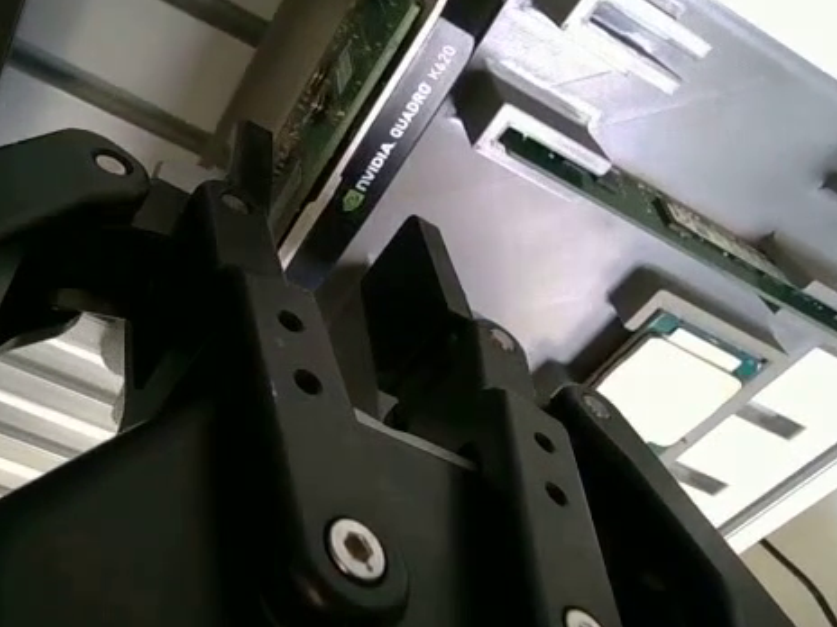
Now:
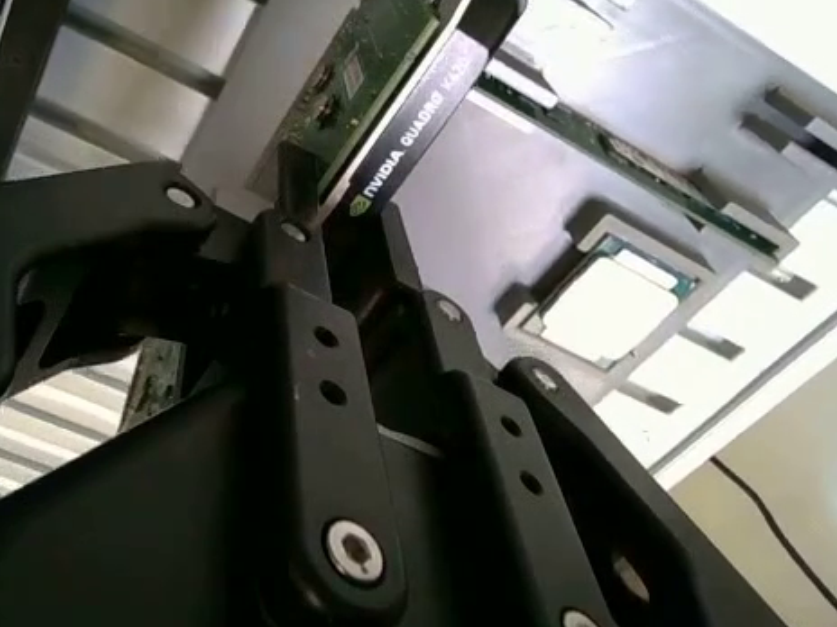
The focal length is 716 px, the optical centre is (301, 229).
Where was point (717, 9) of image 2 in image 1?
[800, 50]
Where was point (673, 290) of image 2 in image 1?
[735, 373]
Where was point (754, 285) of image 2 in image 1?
[826, 361]
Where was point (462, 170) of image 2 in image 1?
[488, 235]
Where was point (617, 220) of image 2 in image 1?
[673, 296]
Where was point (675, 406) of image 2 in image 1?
[721, 486]
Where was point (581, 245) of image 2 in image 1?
[629, 323]
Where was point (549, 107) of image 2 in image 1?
[599, 173]
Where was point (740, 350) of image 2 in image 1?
[800, 428]
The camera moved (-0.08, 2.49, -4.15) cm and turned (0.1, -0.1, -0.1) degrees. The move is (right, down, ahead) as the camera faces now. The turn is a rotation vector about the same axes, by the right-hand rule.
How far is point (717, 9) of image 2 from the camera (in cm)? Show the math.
Match in image 1: (800, 50)
Lens distortion: small
Without the rotation = (800, 50) rotated by (-0.1, 0.1, 0.1) degrees = (802, 52)
Parallax in x = 802 − 717 = 85 px
Pixels from centre = 802 − 301 = 501 px
Depth = (focal length × move right − pixels from centre × move ahead) ÷ parallax = (716 × (-0.08) − 501 × (-4.15)) ÷ 85 = (-57.28 − (-2079.15)) ÷ 85 = 2021.87 ÷ 85 = 23.8 cm
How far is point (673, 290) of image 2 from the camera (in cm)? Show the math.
Match in image 1: (735, 373)
Lens distortion: small
Without the rotation = (735, 373) rotated by (-0.1, 0.1, 0.1) degrees = (737, 375)
Parallax in y = 375 − 290 = 85 px
Pixels from centre = 375 − 229 = 146 px
Depth = (focal length × move down − pixels from centre × move ahead) ÷ parallax = (716 × 2.49 − 146 × (-4.15)) ÷ 85 = (1782.84 − (-605.9)) ÷ 85 = 2388.74 ÷ 85 = 28.1 cm
